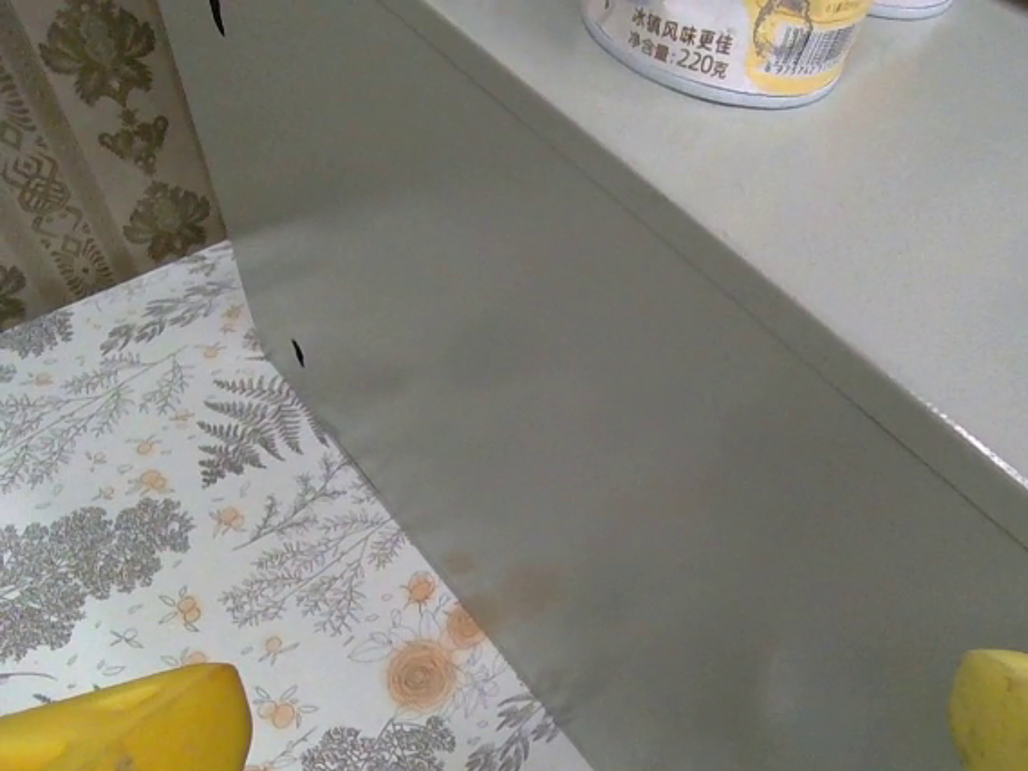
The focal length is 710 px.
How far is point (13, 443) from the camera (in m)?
0.46
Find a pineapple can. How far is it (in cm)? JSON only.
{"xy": [736, 53], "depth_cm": 16.7}
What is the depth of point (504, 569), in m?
0.35
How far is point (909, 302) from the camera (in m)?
0.14
